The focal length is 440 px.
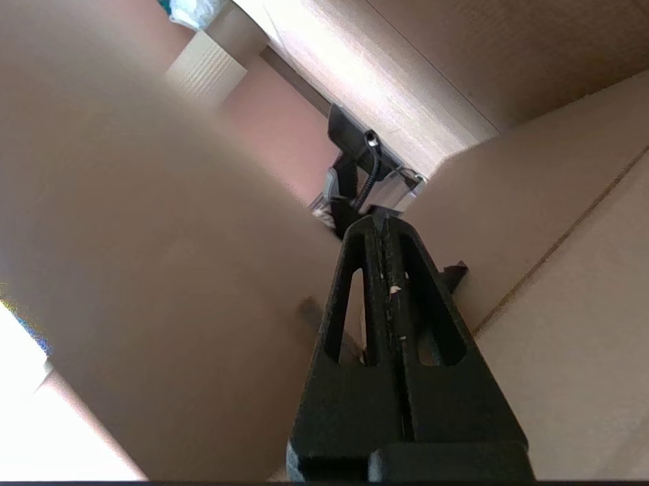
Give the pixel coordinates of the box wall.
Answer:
[622,285]

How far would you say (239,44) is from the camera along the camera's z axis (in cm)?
116.1

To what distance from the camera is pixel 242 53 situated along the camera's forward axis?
1.18 m

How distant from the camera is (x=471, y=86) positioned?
30.1 centimetres

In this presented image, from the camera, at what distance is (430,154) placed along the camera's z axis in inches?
27.12

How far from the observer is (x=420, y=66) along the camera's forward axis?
351mm

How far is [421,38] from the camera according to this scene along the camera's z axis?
299 millimetres

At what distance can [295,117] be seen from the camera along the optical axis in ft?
4.82
